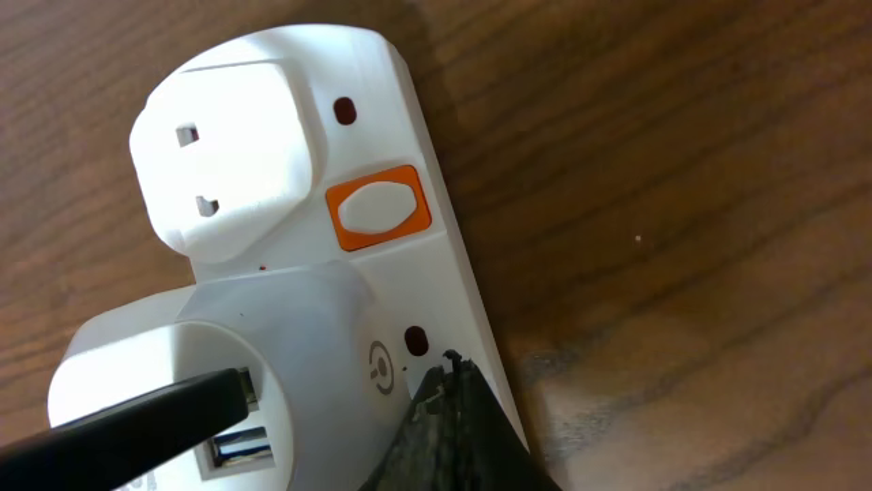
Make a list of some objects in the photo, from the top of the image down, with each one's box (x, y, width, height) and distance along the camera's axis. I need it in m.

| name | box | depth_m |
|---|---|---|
| white power strip | [49, 25, 474, 465] | 0.098 |
| white plug | [129, 61, 184, 202] | 0.103 |
| white plug | [48, 262, 361, 229] | 0.071 |

